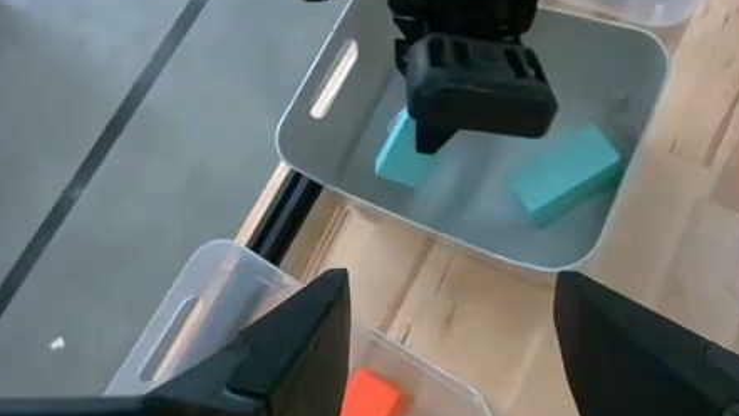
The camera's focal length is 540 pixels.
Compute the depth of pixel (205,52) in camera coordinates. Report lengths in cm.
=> about 177 centimetres
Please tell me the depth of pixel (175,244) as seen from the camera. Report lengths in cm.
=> about 155 centimetres
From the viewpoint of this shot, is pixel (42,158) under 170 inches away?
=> yes
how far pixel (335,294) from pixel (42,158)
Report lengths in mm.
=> about 2063 millimetres
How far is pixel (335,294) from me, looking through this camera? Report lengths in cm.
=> about 9 centimetres
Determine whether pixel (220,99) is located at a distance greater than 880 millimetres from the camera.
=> yes
